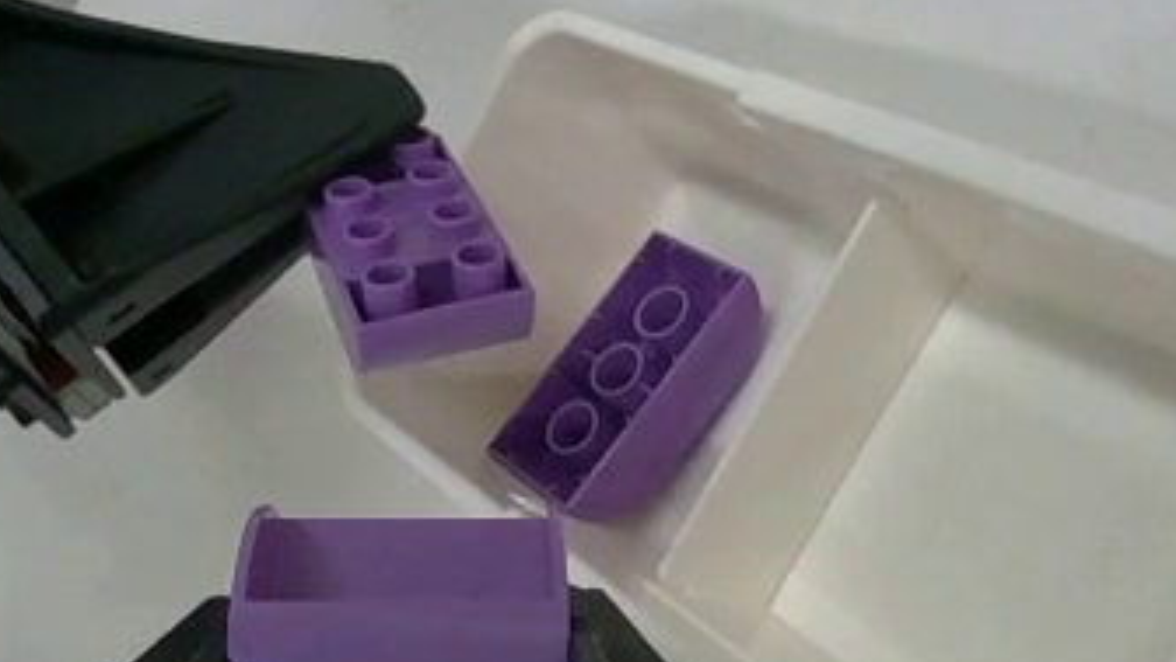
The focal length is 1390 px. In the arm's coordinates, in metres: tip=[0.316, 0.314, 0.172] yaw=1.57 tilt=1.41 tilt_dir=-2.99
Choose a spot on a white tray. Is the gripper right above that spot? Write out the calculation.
White tray: pixel (1107, 523)
Going straight down, the gripper lands at: (409, 623)
Gap right in the picture ≈ 0.032 m
Gap up in the picture ≈ 0.046 m
Picture right, in the arm's axes = (cos(yaw), sin(yaw)) = (cos(1.57), sin(1.57)) = (0.001, 1.000)
Picture up, in the arm's axes = (-sin(yaw), cos(yaw)) = (-1.000, 0.001)
Move = gap right × picture right + gap up × picture up = 0.032 × (0.001, 1.000) + 0.046 × (-1.000, 0.001) = (-0.046, 0.032) m
Target = tip + move = (0.316, 0.314) + (-0.046, 0.032) = (0.270, 0.346) m
Length of the move = √((-0.046)² + 0.032²) = 0.056 m
Lined up (within 0.02 m)? 0.056 ≥ 0.02, so no
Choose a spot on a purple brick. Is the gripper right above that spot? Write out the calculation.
Purple brick: pixel (666, 348)
Going straight down, the gripper lands at: (409, 623)
Gap right in the picture ≈ -0.042 m (measured in the arm's xy plane; from this camera angle, the point appears right of the landing spot)
Gap up in the picture ≈ 0.103 m
Picture right, in the arm's axes = (cos(yaw), sin(yaw)) = (cos(1.57), sin(1.57)) = (0.001, 1.000)
Picture up, in the arm's axes = (-sin(yaw), cos(yaw)) = (-1.000, 0.001)
Move = gap right × picture right + gap up × picture up = -0.042 × (0.001, 1.000) + 0.103 × (-1.000, 0.001) = (-0.103, -0.042) m
Target = tip + move = (0.316, 0.314) + (-0.103, -0.042) = (0.213, 0.272) m
Length of the move = √((-0.103)² + (-0.042)²) = 0.111 m
Lined up (within 0.02 m)? 0.111 ≥ 0.02, so no
